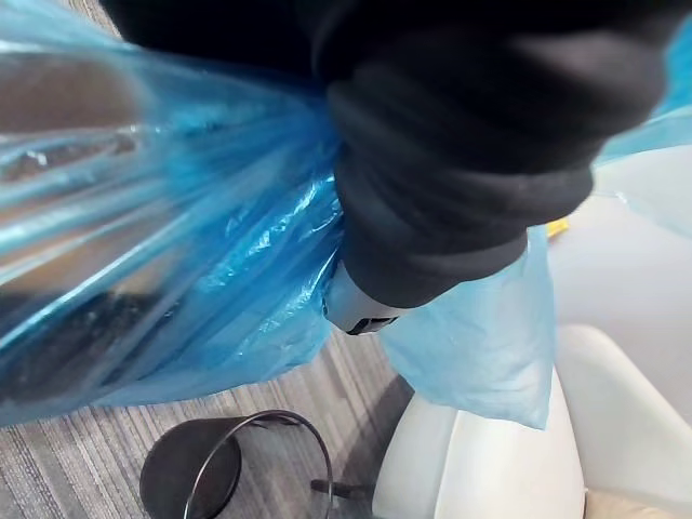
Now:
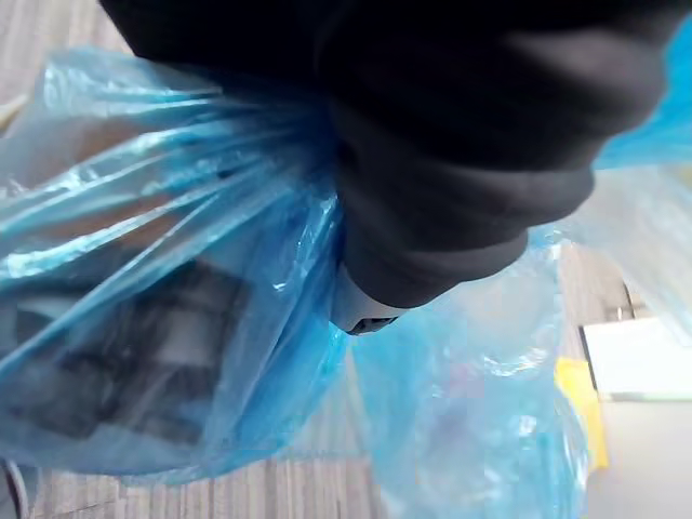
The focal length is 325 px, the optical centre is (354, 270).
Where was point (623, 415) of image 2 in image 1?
hidden
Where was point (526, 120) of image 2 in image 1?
on the gripper
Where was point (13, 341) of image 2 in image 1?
out of view
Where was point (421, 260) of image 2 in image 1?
on the gripper
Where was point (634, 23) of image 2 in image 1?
on the gripper
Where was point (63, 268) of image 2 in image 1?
out of view
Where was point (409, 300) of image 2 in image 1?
on the gripper
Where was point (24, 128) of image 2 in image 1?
out of view
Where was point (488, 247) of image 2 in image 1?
on the gripper
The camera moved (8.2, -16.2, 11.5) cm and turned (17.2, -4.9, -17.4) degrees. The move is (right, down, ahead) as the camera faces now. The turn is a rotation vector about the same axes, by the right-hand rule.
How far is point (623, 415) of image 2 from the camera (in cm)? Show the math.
In image 1: hidden, so can't triangulate
Estimated depth ~ 113.0 cm
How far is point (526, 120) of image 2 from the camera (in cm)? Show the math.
In image 1: it moves with the camera, so can't triangulate
Estimated depth ~ 4.5 cm
